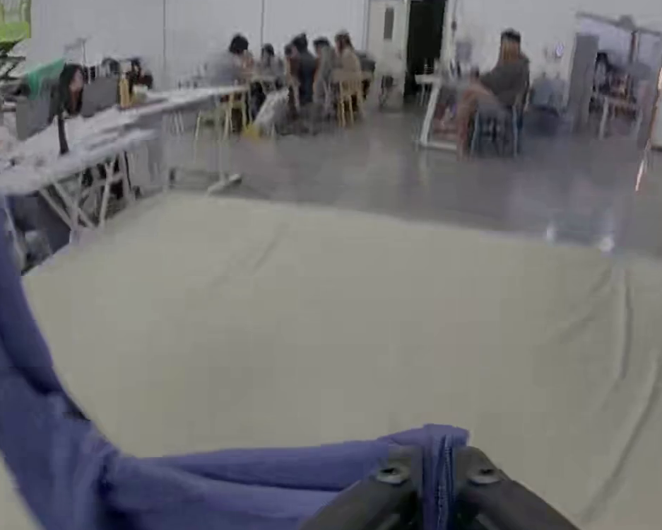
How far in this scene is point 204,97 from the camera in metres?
2.45

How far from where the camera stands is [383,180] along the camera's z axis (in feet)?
10.48

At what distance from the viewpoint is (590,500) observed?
0.40 meters

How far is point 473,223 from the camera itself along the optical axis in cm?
244.8

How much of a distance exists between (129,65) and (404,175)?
24.716 feet

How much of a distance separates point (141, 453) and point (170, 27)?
8.95m

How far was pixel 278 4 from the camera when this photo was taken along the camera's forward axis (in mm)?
6313

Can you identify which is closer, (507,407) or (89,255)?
(507,407)

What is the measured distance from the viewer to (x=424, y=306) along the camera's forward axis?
83.2 centimetres

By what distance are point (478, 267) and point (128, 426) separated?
33.17 inches

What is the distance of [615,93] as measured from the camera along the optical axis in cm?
506.1

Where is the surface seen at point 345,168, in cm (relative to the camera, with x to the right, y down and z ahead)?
(11.1, -84.9, 348.7)

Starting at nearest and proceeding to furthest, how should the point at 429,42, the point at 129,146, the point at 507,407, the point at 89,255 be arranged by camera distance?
the point at 507,407 → the point at 89,255 → the point at 129,146 → the point at 429,42

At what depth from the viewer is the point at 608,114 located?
5.28 metres

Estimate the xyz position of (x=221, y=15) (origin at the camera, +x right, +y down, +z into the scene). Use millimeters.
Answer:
(-2354, -4685, 6723)

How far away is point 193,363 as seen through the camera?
2.362 ft

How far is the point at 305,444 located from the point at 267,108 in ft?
15.28

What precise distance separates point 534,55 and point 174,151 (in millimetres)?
5458

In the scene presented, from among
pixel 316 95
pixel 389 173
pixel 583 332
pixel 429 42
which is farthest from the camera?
pixel 429 42

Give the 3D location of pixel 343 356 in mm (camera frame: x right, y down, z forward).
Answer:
(20, 163, 715)

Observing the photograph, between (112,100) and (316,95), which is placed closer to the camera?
(112,100)

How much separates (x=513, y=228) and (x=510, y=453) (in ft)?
7.08

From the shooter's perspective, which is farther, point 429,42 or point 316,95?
point 429,42
